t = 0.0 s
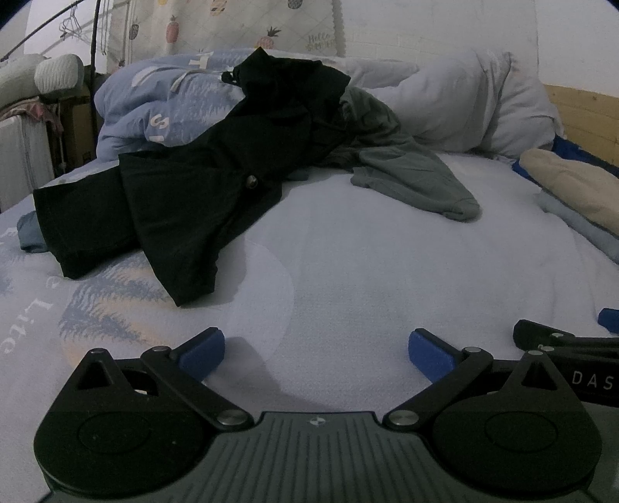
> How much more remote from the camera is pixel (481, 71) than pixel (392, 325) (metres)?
By about 0.41m.
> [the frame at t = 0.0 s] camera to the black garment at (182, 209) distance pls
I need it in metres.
0.25m from the camera.
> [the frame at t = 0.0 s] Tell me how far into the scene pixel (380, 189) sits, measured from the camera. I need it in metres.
I'd say 0.35m.
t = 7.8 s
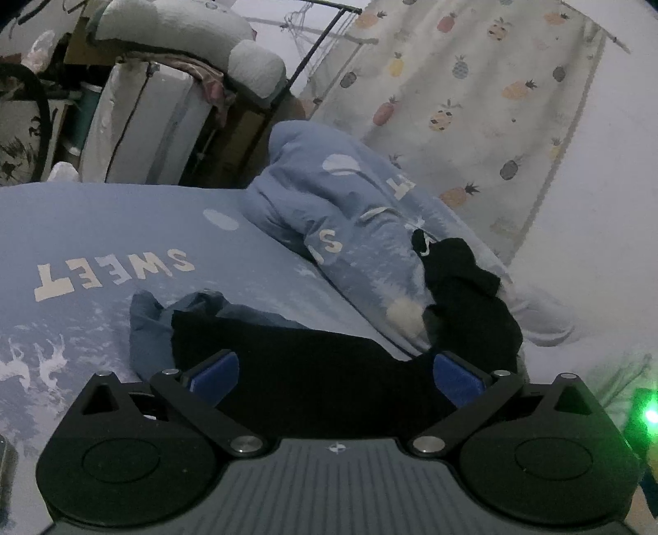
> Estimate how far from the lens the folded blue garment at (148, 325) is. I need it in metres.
Its depth is about 0.28m.
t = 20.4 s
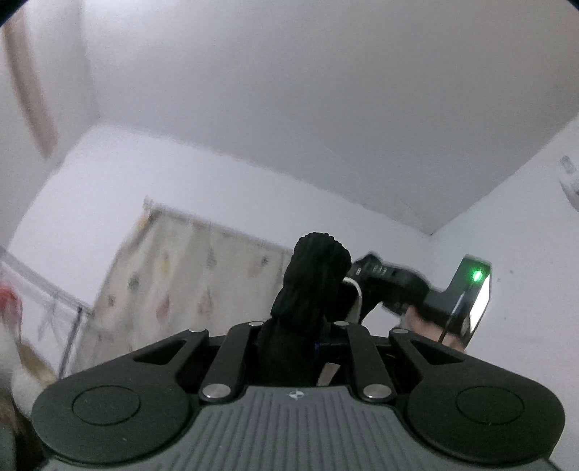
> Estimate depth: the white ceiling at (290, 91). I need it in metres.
1.28m from the camera.
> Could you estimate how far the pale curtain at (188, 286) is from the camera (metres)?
That's 1.37m.
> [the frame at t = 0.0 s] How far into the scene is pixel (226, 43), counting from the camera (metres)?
Somewhere near 0.92m.
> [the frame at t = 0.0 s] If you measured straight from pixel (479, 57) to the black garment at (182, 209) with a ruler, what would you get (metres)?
The distance is about 0.87m.
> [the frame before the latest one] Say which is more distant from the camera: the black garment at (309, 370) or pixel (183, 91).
My answer is pixel (183, 91).
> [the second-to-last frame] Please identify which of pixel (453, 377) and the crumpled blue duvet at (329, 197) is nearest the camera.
Should be pixel (453, 377).
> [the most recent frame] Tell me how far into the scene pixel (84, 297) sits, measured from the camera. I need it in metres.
Roughly 1.13m.
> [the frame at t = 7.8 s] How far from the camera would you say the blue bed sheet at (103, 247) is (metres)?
Roughly 0.36m from the viewpoint.
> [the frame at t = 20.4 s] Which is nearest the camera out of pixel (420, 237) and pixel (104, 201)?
That would be pixel (104, 201).
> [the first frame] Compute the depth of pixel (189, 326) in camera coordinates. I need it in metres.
Maybe 0.15m.
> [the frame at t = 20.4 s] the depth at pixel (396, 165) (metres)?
1.50m.
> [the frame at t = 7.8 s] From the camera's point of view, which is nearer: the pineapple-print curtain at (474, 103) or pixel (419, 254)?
That would be pixel (419, 254).
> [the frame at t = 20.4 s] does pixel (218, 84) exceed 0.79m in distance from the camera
yes
